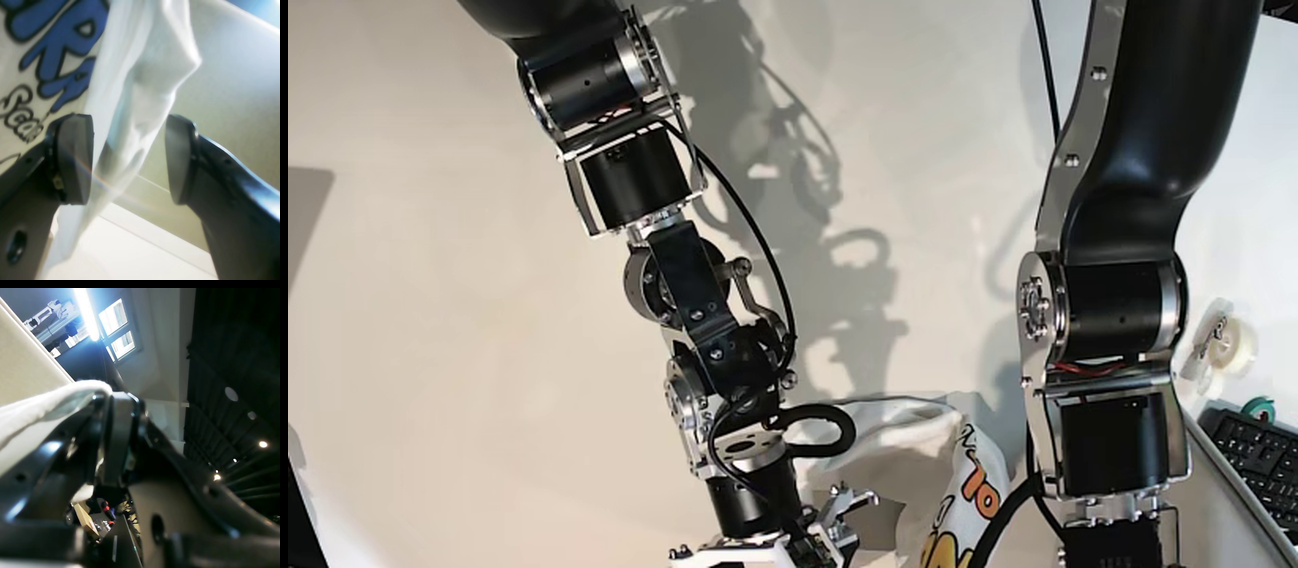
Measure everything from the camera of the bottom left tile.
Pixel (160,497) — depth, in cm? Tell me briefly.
Approximately 8.2 centimeters.
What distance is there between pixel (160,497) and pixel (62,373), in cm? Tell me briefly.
They're about 43.3 centimeters apart.
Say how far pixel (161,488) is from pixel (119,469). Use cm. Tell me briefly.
2.6 centimeters
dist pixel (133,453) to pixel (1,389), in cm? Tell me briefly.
I'd say 39.9 centimeters.
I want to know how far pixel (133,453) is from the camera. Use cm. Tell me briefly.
The depth is 9.9 centimeters.
